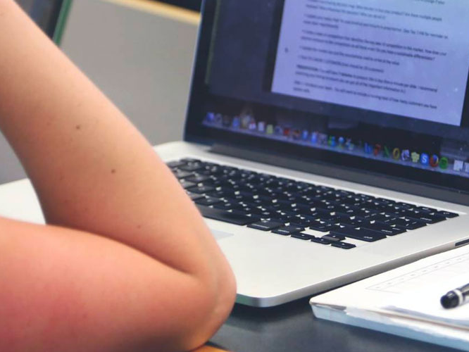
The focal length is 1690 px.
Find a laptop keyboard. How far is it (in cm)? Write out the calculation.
Location: (296, 207)
Endpoints: (172, 172), (457, 215)
Span in pixels = √((457 − 172)² + (215 − 172)²) = 288 px
Actual span ≈ 24.2 cm
Distance = focal length × actual span / span in pixels = 1690 × 24.2 / 288 = 142.0 cm
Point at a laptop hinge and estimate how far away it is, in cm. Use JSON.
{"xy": [355, 177], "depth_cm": 151.6}
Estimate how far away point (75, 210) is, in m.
1.051
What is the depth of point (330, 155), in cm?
153.8
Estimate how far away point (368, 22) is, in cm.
150.5
